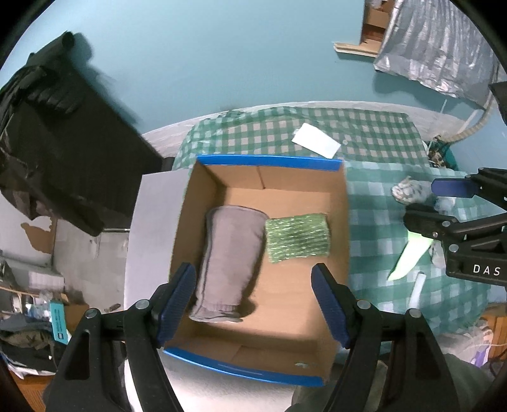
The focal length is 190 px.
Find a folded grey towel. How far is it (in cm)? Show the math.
Position in the image: (228, 257)
Edges: (202, 261), (254, 270)
Size in pixels = sqrt((254 - 202)**2 + (270 - 261)**2) = 53 px
Physical size ~ 8.7 cm
Depth = focal length * physical size / size in pixels = 190 * 8.7 / 53 = 31.2 cm
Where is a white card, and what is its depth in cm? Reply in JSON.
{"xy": [317, 141], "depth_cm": 75.1}
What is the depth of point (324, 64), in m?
0.567
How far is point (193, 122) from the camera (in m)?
0.890
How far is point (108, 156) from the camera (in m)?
0.685
